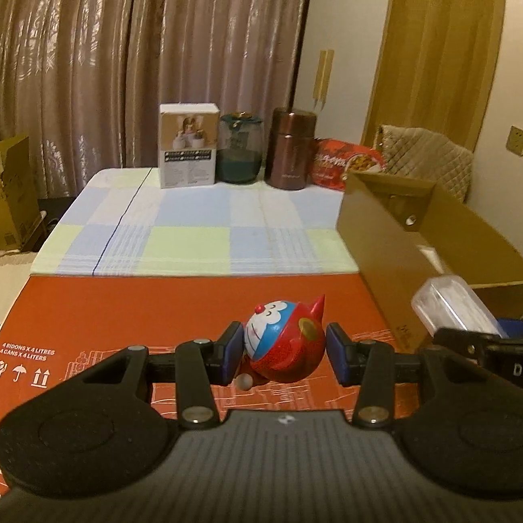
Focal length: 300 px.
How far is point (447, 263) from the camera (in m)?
0.556
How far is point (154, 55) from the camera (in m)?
1.135
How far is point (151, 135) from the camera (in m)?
1.364
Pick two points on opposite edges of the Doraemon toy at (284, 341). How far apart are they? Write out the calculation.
Real size ≈ 4.2 cm
Opposite edges: (283, 300), (286, 383)
Size in the image = √((286 − 283)² + (383 − 300)²) = 83 px
